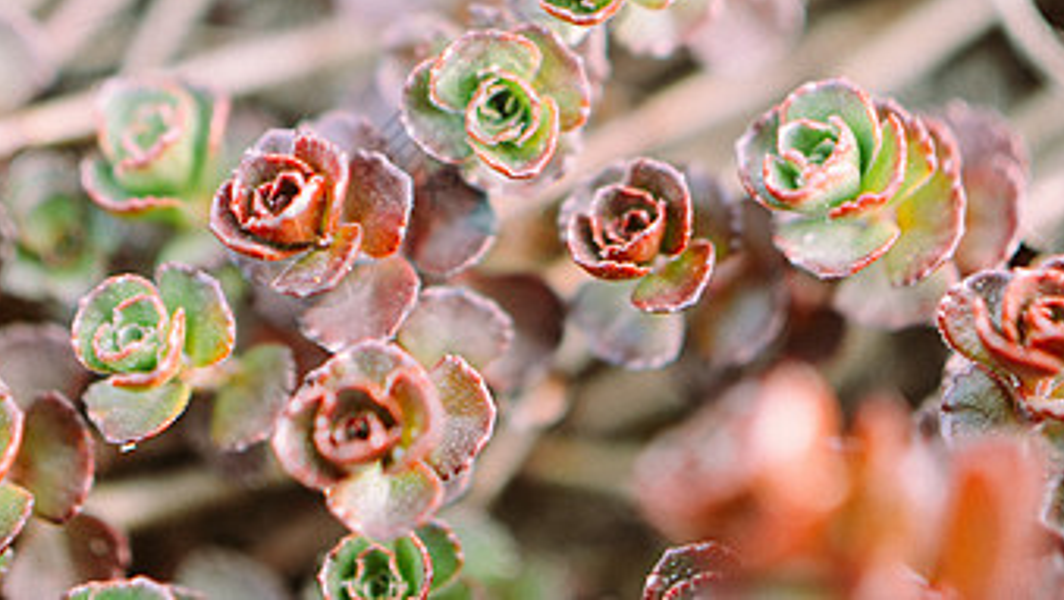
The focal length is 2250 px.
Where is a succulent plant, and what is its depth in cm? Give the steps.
Pixel: (855, 183)
Edge pixels: (754, 124), (955, 243)
Size in pixels = √((955 − 754)² + (243 − 124)²) = 234 px
True size ≈ 2.0 cm
Depth = focal length × true size ÷ size in pixels = 2250 × 2.0 ÷ 234 = 19.2 cm
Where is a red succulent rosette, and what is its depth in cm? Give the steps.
Pixel: (384, 435)
Edge pixels: (284, 466), (491, 403)
Size in pixels = √((491 − 284)² + (466 − 403)²) = 216 px
True size ≈ 1.8 cm
Depth = focal length × true size ÷ size in pixels = 2250 × 1.8 ÷ 216 = 18.8 cm
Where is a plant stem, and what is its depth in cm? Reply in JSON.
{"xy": [202, 70], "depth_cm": 24.5}
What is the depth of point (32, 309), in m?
0.221
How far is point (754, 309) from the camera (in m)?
0.205
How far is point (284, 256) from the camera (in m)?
0.188
